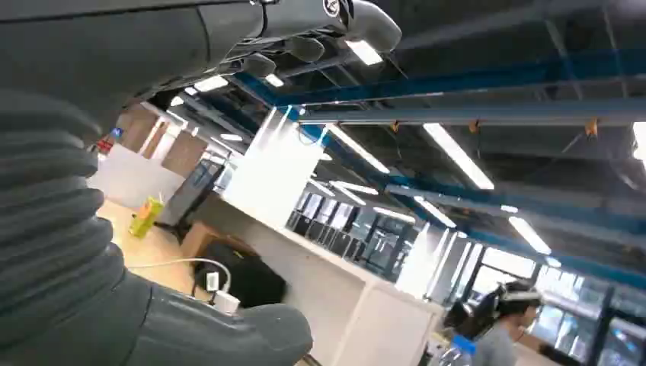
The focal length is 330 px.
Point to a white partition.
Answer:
(343,298)

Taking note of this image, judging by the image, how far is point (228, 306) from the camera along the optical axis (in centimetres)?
59.7

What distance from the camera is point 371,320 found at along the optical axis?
540 millimetres

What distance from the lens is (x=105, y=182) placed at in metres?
1.368

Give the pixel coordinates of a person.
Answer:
[496,329]
